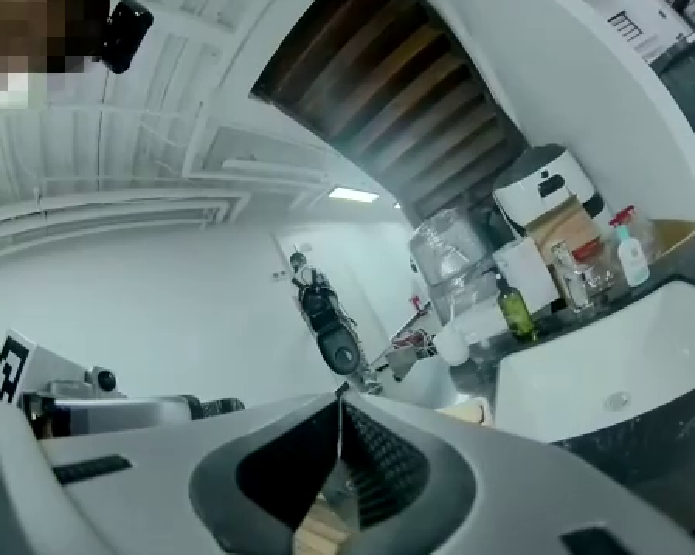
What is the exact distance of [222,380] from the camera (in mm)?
1708

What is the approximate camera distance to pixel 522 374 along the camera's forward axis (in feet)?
1.286

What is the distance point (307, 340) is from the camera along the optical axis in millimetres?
2418

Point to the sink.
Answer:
[625,361]

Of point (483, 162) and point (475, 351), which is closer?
point (475, 351)

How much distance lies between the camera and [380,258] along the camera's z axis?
4044mm

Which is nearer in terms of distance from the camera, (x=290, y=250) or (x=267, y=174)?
(x=267, y=174)

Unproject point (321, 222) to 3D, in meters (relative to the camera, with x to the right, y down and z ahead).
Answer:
(-0.382, -0.825, 3.443)

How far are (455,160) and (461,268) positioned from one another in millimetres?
1252

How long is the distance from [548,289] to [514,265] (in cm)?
20.7

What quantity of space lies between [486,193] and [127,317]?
342.7 centimetres

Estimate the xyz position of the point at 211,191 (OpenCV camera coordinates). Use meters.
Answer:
(-1.220, -0.778, 1.875)

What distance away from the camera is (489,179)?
6.822ft

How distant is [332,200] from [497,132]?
105.16 inches

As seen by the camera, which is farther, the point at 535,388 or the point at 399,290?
the point at 399,290

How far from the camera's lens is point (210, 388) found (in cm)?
162.2

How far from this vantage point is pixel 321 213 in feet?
11.620

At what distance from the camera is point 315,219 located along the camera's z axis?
11.064 feet
